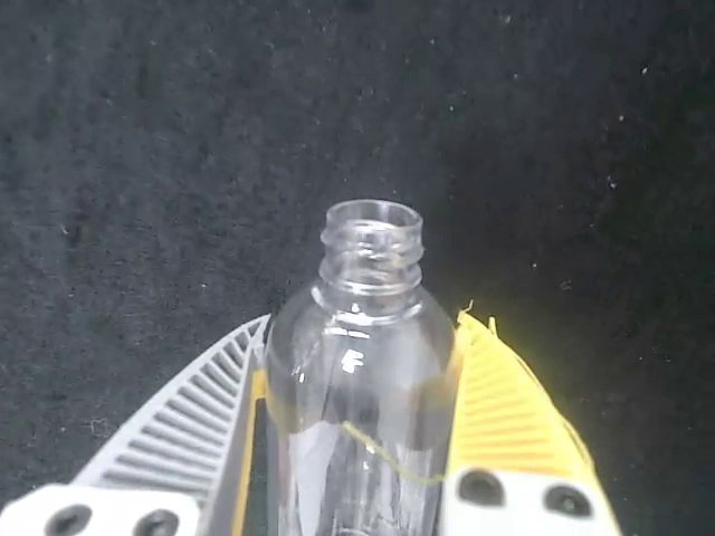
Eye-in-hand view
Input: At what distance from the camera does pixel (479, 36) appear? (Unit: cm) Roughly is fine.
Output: 14
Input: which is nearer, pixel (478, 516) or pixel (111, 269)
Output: pixel (478, 516)
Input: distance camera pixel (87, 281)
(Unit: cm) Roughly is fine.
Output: 16
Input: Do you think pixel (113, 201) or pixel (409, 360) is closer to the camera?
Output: pixel (409, 360)
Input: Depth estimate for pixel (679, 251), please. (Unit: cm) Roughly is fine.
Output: 15
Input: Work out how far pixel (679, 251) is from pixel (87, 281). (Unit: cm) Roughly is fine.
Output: 18
